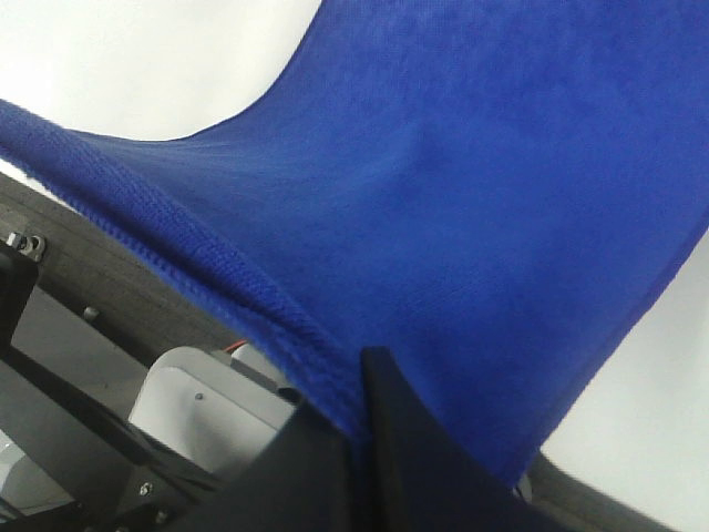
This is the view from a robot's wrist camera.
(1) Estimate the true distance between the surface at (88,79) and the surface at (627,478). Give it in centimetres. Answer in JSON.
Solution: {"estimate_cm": 58.9}
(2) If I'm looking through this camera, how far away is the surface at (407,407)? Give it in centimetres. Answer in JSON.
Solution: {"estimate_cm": 9.2}
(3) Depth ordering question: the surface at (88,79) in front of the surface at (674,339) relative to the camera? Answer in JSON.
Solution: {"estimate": false}
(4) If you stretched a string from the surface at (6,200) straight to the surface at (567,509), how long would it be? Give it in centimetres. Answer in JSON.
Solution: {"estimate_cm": 168.5}
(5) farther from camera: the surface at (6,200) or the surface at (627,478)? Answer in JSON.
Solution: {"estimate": "surface at (6,200)"}
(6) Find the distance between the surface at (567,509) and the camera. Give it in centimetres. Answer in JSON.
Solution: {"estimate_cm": 35.5}
